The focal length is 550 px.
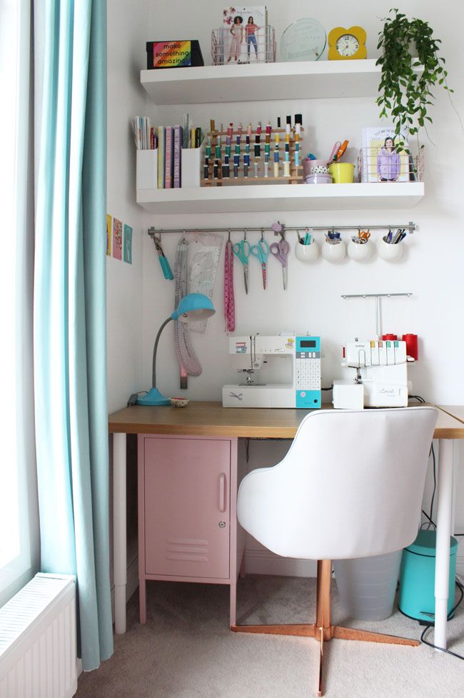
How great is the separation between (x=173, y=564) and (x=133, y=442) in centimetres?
59

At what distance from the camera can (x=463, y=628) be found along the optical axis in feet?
6.85

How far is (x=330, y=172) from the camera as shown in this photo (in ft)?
7.79

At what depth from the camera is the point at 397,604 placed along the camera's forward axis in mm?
2268

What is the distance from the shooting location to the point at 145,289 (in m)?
2.62

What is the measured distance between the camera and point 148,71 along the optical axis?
7.62ft

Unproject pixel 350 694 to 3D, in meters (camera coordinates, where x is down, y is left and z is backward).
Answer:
(1.07, -0.37, -1.71)

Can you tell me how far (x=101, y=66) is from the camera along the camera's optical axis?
5.20 ft

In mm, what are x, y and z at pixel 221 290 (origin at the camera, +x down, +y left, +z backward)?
(-276, 49, -2594)

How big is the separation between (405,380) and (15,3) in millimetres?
1764

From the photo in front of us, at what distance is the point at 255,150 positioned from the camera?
7.91 feet

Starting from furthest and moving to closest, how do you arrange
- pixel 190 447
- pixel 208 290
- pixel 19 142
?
pixel 208 290 → pixel 190 447 → pixel 19 142

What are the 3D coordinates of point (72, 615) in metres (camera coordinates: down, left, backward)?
(0.72, 0.43, -1.49)

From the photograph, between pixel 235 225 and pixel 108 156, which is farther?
pixel 235 225

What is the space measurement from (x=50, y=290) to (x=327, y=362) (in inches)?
55.2

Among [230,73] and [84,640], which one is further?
[230,73]

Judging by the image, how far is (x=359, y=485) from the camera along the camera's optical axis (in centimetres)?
159

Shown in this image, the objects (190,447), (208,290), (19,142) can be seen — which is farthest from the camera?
(208,290)

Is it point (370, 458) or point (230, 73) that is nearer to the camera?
point (370, 458)

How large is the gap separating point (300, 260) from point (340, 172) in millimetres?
410

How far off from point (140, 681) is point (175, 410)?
0.96 meters

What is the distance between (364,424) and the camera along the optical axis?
1526mm

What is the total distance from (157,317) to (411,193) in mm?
1244
